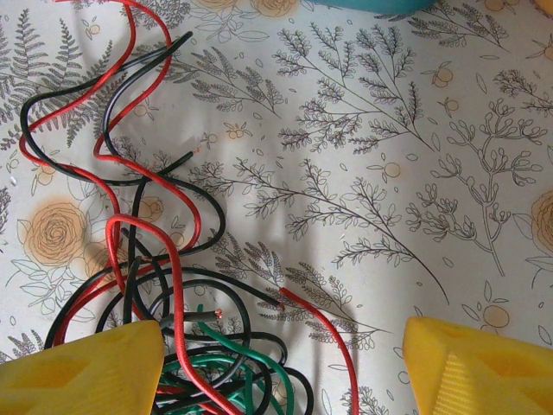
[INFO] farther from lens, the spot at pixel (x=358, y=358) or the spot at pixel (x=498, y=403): spot at pixel (x=358, y=358)
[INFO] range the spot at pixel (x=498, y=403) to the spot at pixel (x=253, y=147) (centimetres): 17.1
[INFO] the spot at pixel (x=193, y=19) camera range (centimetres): 22.5
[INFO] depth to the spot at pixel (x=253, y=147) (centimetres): 20.3
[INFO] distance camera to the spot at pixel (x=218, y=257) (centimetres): 19.1
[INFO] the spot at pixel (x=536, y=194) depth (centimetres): 18.5
